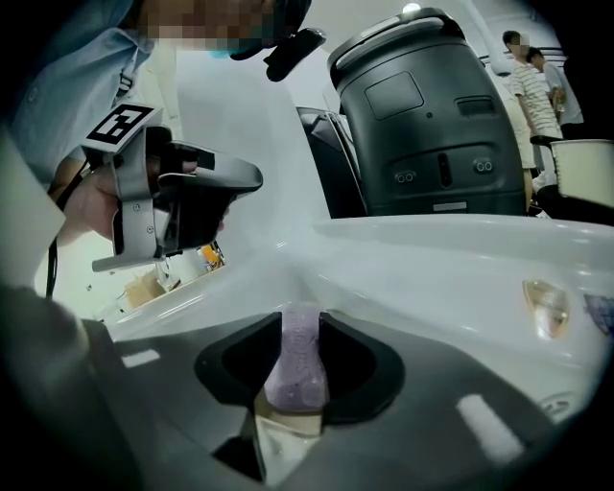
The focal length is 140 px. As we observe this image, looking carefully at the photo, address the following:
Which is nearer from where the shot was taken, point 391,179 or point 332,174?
point 391,179

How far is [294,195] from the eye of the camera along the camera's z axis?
0.281m

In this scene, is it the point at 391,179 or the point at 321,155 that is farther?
the point at 321,155

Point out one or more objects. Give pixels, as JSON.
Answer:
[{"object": "dark grey machine", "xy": [428, 124]}]

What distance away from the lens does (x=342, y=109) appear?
1.511 ft

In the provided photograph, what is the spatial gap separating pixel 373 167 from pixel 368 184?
63mm

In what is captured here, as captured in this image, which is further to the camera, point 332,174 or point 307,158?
point 332,174

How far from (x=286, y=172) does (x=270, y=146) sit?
0.058 m

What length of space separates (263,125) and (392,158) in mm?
369

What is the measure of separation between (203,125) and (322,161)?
581 millimetres

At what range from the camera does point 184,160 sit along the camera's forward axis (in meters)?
0.093

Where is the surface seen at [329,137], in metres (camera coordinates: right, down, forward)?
(0.122, -0.550, 0.655)

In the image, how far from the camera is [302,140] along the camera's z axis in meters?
0.270

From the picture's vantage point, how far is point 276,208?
26.9 cm

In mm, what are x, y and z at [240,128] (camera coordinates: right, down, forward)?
(-116, -203, 204)

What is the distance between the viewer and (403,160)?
34.2cm

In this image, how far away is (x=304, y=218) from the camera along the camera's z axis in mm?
302

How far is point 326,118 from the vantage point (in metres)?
0.637
